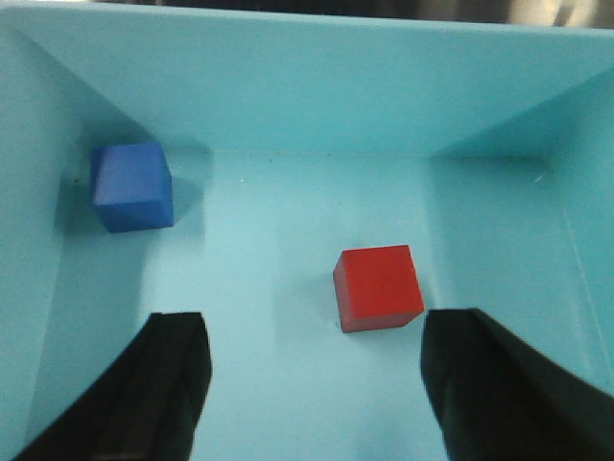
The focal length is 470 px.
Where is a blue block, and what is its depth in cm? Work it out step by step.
Location: (130, 175)
Edges: (128, 145), (134, 230)
Apparent size = √((134 - 128)² + (230 - 145)²) = 85 px
Physical size ≈ 4.7 cm
Distance = focal length × physical size / apparent size = 470 × 4.7 / 85 = 26.0 cm
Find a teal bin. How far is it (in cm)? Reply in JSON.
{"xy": [318, 136], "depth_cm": 29.3}
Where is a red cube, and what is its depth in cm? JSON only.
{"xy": [376, 279], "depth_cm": 23.6}
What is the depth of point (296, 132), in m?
0.287
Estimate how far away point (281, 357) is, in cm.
25.1
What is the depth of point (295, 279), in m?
0.270
